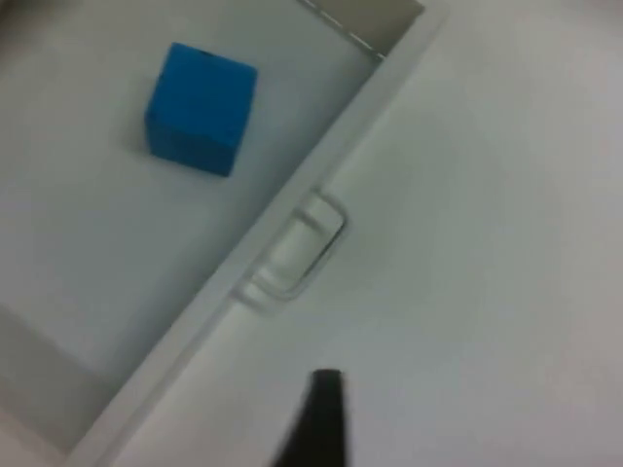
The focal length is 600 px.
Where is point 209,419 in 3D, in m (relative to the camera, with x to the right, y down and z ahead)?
(-0.059, 0.098, 0.333)

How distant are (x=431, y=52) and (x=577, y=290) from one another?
19.1 centimetres

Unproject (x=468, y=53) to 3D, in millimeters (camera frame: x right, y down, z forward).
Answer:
(109, -136, 426)

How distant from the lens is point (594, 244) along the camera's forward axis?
38.3 centimetres

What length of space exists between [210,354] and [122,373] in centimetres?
5.0

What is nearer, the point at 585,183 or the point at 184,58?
the point at 184,58

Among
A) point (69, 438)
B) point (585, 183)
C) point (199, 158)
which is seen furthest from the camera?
point (585, 183)

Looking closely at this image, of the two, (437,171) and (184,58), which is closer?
(184,58)

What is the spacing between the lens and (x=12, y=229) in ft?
1.193

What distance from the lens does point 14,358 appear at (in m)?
0.338

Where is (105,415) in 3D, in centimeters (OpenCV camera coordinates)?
(-9.1, 7.5, 26.2)

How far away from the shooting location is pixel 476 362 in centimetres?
35.3

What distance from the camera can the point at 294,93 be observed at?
0.408m

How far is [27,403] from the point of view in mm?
330

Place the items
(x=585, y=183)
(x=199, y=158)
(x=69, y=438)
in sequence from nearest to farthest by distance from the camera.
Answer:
(x=69, y=438)
(x=199, y=158)
(x=585, y=183)

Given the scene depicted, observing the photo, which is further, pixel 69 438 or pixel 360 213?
pixel 360 213

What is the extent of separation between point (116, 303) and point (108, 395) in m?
0.053

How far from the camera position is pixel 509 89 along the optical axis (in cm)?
41.8

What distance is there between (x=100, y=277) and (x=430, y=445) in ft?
0.702

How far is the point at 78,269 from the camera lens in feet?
1.173

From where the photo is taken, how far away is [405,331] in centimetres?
35.7

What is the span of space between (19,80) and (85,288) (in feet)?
0.498

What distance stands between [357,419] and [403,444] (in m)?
0.028
